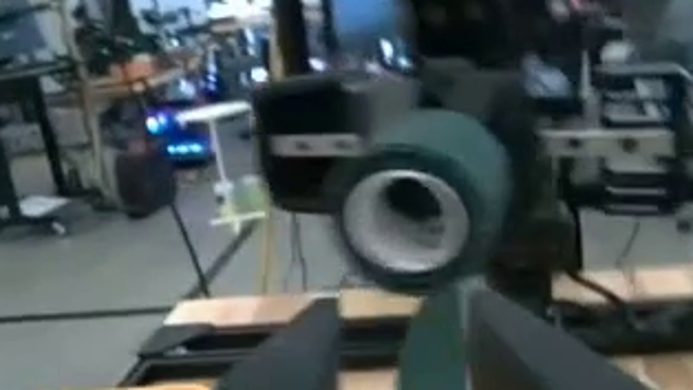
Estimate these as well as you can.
Input: Report the depth value at pixel column 43, row 113.
A. 1.17 m
B. 4.42 m
C. 2.84 m
D. 1.82 m
Output: B. 4.42 m
Input: camera to pixel column 7, row 170 distance pls
A. 4.32 m
B. 9.42 m
Output: A. 4.32 m
Input: Camera-to-pixel column 515, row 362 range?
A. 0.08 m
B. 0.04 m
Output: A. 0.08 m
Input: In this picture, how far from the camera is pixel column 89, row 340?
A. 5.33 m
B. 2.94 m
Output: B. 2.94 m
